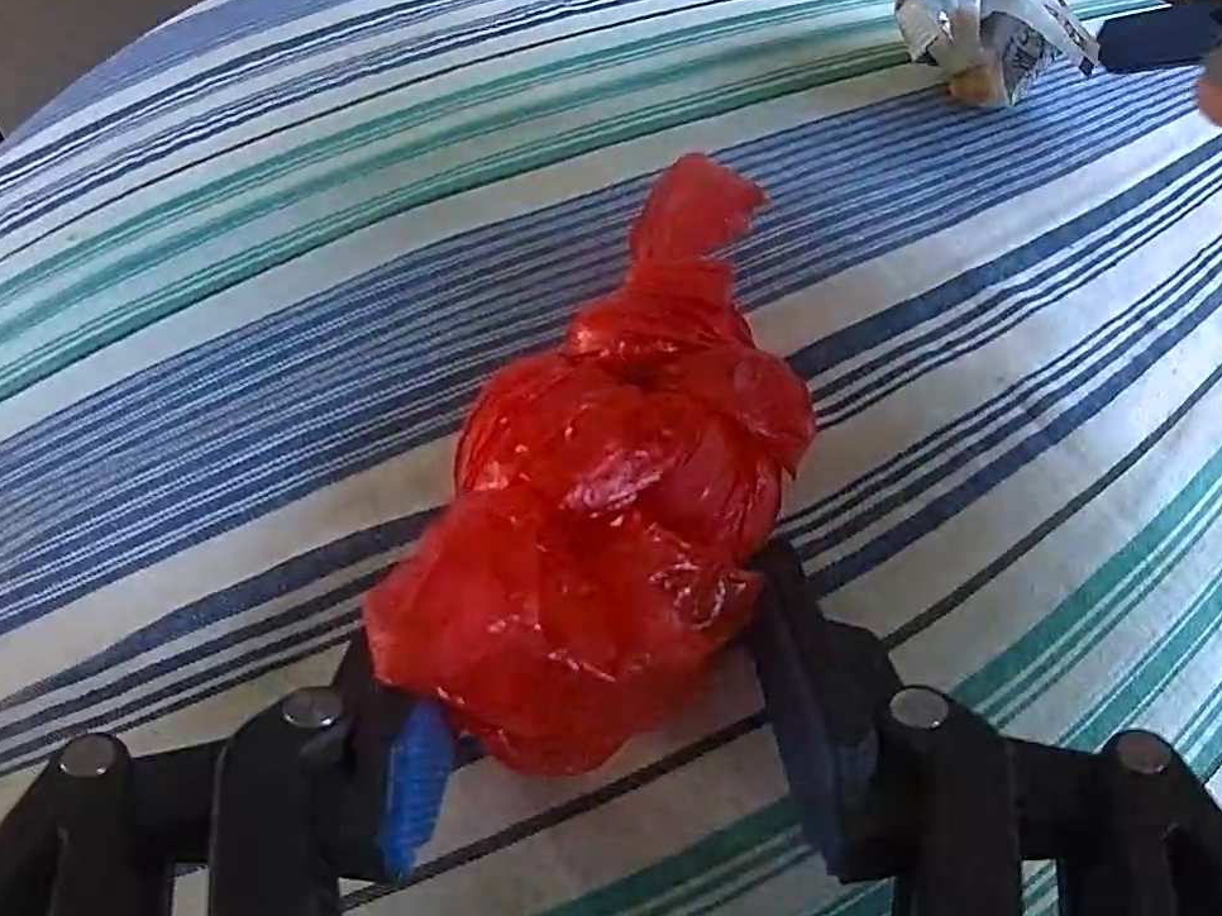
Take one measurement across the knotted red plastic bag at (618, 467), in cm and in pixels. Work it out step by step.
Physical size ≈ 4.6 cm
Edge pixels: (482, 392), (760, 545)
Apparent size = √((760 - 482)² + (545 - 392)²) = 317 px
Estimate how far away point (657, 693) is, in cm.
9.4
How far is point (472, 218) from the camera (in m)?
0.18
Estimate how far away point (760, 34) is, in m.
0.24
